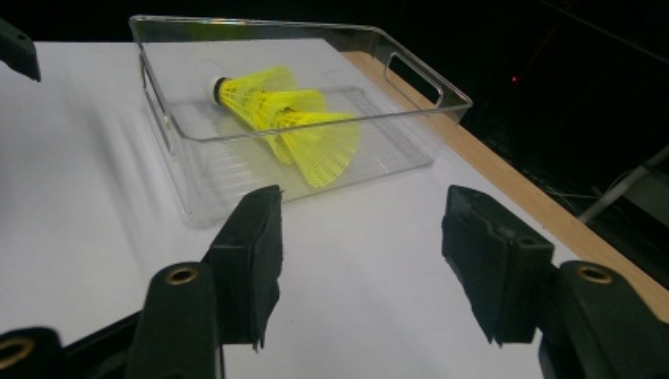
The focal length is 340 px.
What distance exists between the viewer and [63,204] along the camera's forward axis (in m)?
0.223

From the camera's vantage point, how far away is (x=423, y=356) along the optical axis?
21.6 centimetres

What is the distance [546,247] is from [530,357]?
0.724 ft

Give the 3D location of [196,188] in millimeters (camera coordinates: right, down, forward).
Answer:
(-86, 0, 214)

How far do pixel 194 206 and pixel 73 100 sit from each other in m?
0.171

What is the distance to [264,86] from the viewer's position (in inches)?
11.63

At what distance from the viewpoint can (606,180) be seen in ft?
4.504

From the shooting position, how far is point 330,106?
39.5cm

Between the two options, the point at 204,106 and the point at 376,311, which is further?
the point at 204,106

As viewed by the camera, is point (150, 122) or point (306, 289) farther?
point (150, 122)

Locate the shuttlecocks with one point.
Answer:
[287, 119]

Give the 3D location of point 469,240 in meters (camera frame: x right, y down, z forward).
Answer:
(0.033, 0.013, 0.083)

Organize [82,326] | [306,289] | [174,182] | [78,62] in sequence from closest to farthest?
[82,326] < [306,289] < [174,182] < [78,62]

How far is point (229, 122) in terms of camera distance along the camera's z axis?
32.6 centimetres

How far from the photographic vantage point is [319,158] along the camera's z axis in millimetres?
256

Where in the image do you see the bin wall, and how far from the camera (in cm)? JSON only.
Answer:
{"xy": [237, 149], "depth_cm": 20.4}

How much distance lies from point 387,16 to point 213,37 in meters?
1.157

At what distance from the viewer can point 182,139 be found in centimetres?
18.2

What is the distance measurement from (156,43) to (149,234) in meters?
0.162
